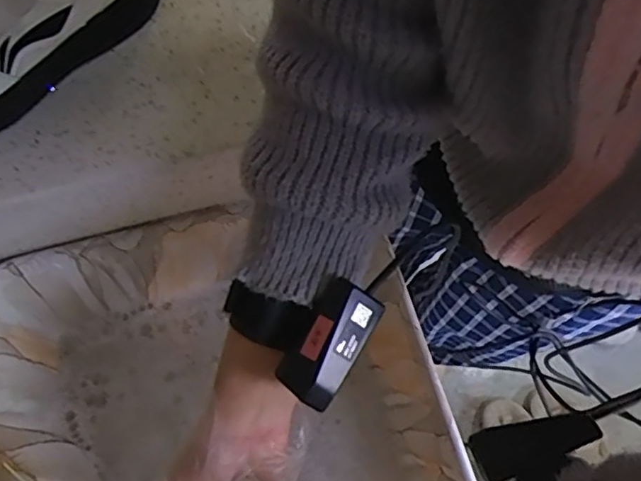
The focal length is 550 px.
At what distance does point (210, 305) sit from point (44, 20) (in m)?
0.290

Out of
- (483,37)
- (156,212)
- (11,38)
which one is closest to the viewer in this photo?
(483,37)

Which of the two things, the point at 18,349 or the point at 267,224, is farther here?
the point at 18,349

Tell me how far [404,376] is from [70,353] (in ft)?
1.027

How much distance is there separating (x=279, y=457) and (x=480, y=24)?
0.273 meters

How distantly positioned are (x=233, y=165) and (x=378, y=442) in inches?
10.81

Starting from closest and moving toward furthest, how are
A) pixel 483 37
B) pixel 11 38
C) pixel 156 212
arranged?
pixel 483 37 → pixel 11 38 → pixel 156 212

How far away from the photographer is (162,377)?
51.9 cm

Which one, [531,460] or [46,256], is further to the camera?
[46,256]

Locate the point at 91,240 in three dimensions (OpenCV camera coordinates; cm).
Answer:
(-20.2, 0.0, 47.8)

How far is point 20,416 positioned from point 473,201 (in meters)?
0.407

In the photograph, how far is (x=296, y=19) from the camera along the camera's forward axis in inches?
11.99

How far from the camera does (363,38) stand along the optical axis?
279 millimetres

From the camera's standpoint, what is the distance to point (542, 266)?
1.289 feet

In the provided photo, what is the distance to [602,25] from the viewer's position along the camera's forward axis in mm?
203

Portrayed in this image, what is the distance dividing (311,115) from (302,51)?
0.037m

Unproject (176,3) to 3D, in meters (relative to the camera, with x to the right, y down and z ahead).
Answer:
(-0.126, -0.208, 0.465)

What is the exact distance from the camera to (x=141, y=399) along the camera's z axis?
1.678 feet

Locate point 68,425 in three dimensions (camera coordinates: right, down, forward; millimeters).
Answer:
(-228, 166, 502)

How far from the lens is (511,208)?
0.397 m

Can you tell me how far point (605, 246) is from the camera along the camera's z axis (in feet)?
1.075

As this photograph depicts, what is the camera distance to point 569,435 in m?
0.331

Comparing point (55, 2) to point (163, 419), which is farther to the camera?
point (163, 419)
